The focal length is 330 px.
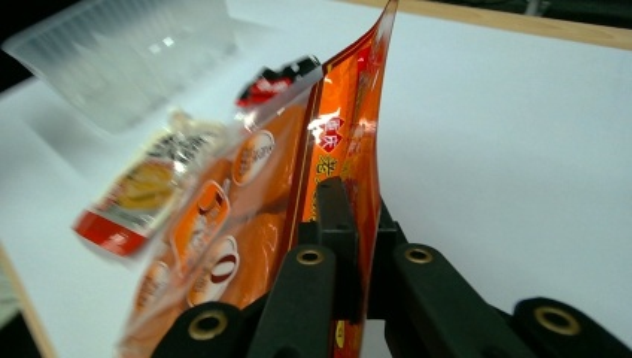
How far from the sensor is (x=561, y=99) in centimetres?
28.7

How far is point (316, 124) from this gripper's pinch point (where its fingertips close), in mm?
55

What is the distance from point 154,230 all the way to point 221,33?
0.925 ft

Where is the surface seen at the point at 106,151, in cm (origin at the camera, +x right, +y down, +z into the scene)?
(-23.9, -3.1, 36.9)

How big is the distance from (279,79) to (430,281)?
1.126 ft

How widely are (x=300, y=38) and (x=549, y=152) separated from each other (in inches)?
12.88

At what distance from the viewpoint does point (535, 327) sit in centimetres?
5.0

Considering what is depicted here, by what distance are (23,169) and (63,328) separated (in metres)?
0.24

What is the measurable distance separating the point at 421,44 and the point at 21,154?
1.650 feet

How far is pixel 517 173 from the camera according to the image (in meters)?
0.25

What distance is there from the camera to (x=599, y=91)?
28.5 centimetres

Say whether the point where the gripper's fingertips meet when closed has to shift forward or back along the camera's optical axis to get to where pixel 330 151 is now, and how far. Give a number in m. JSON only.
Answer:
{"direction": "forward", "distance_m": 0.029}

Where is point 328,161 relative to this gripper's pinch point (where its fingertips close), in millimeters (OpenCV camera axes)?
(-3, -14, 25)

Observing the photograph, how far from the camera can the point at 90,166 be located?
0.36m

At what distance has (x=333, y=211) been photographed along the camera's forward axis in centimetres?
8.8

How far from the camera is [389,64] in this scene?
366 millimetres

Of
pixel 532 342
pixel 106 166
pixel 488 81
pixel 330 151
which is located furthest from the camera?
pixel 106 166

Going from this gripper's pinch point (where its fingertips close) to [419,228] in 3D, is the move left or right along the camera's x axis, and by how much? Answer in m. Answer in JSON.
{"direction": "right", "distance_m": 0.067}

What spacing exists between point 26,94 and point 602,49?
29.22 inches

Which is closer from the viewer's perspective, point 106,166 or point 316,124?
point 316,124

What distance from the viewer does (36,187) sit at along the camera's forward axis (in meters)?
0.35

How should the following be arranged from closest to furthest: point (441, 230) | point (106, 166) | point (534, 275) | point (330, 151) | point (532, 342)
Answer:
1. point (532, 342)
2. point (330, 151)
3. point (534, 275)
4. point (441, 230)
5. point (106, 166)

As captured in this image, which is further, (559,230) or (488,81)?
(488,81)

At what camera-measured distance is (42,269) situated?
280mm

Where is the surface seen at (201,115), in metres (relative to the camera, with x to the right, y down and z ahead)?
(-0.132, -0.073, 0.375)

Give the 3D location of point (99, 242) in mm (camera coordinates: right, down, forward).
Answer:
(-182, 53, 270)

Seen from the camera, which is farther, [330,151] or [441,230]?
[441,230]
